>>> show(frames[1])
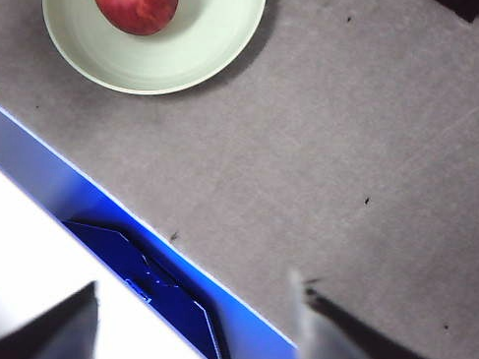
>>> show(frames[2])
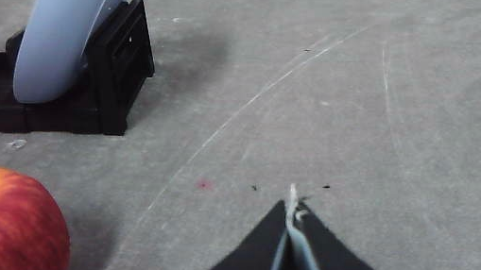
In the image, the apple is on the left.
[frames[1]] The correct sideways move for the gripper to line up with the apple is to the left.
